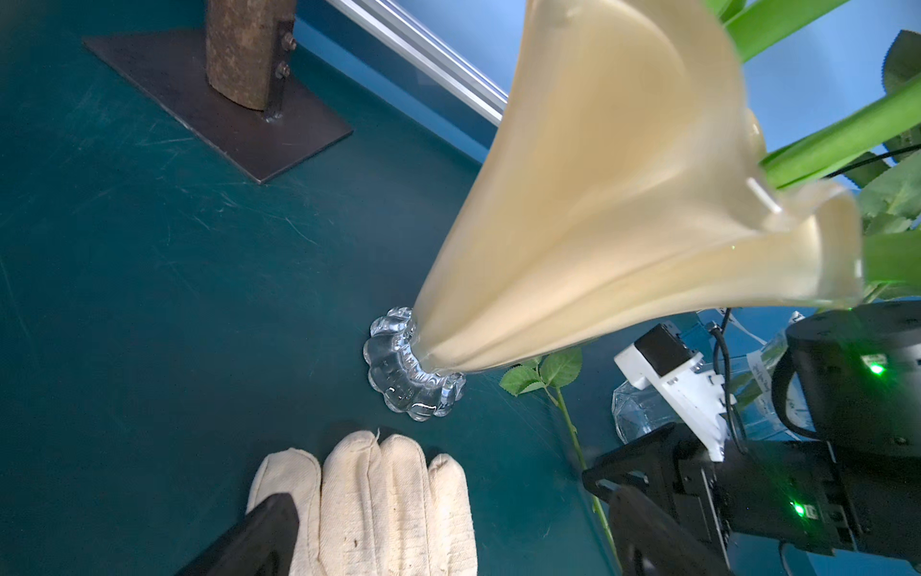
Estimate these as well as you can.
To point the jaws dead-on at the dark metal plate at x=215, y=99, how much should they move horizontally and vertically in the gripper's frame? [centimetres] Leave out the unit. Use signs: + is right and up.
-19.4, 11.1
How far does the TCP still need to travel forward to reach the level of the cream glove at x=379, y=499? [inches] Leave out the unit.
2.3
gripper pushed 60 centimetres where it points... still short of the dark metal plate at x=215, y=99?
no
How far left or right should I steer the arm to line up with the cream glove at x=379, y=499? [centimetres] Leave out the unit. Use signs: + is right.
-4.4
